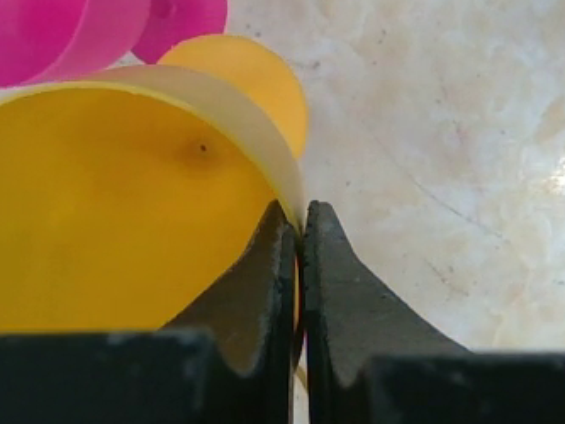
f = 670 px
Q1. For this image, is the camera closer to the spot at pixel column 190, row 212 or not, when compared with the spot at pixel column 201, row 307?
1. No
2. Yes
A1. 1

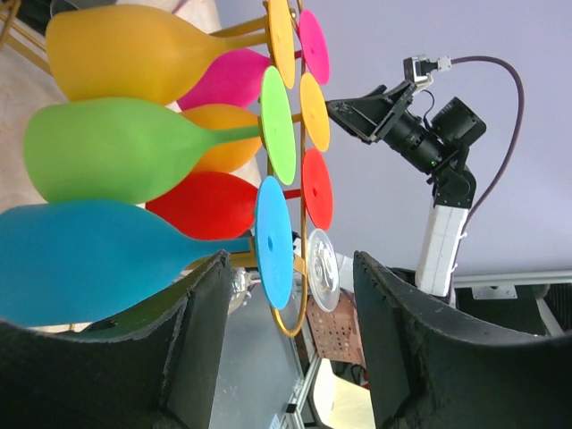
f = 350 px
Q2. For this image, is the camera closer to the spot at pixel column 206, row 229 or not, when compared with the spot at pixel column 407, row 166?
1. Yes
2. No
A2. 1

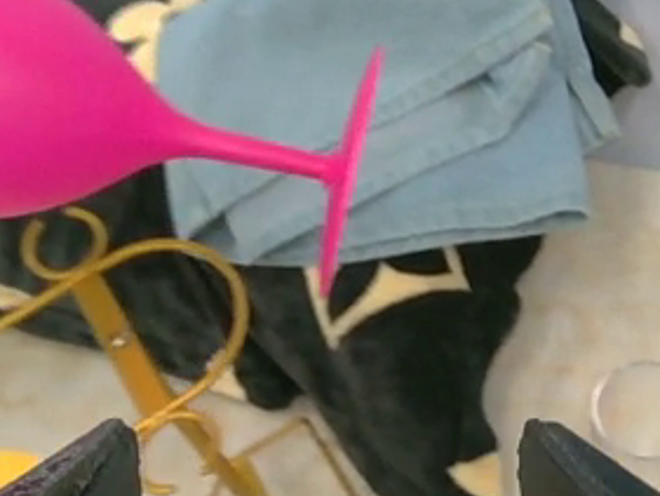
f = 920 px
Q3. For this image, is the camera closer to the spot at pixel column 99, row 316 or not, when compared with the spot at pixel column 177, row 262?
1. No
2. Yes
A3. 2

